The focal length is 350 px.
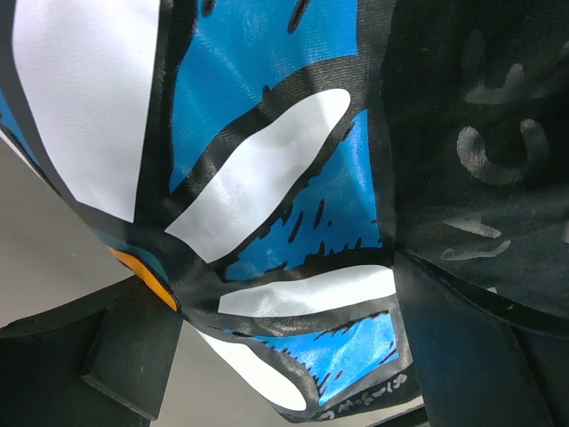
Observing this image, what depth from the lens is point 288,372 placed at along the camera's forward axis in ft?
0.498

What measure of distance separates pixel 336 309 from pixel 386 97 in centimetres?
8.5

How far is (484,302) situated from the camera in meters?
0.087

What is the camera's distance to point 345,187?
0.388 ft

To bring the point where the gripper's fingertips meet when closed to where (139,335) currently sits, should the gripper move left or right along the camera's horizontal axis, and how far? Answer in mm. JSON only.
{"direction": "left", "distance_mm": 44}

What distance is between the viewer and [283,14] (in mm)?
83

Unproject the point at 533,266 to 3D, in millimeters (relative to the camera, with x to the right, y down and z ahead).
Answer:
(113, 24, 159)

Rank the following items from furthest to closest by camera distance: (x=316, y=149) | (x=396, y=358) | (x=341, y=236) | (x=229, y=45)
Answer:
1. (x=396, y=358)
2. (x=341, y=236)
3. (x=316, y=149)
4. (x=229, y=45)

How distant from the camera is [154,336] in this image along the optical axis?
10.9 cm

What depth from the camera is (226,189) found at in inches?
4.01

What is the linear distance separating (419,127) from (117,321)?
0.111m

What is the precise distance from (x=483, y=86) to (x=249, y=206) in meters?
0.089

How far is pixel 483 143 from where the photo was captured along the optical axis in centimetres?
12.9

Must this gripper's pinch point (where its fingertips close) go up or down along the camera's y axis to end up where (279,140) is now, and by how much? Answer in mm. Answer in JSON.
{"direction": "up", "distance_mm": 41}

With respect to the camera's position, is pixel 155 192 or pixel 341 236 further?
pixel 341 236

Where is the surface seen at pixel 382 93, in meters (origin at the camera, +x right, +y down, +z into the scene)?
(0.029, -0.038, 0.108)

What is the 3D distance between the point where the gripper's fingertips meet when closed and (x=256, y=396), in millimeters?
137

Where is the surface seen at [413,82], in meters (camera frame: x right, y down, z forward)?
(0.040, -0.042, 0.110)

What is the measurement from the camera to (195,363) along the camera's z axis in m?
0.200

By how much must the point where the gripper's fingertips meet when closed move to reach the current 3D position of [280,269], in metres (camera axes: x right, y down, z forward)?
(-0.004, 0.001, -0.024)

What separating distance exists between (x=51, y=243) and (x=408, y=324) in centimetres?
14.2

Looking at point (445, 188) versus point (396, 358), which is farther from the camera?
point (396, 358)

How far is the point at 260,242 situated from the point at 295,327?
46mm

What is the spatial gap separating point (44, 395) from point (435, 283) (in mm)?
101

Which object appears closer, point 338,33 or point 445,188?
point 338,33

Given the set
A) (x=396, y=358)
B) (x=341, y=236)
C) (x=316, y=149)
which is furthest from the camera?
(x=396, y=358)

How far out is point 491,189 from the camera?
0.448 ft
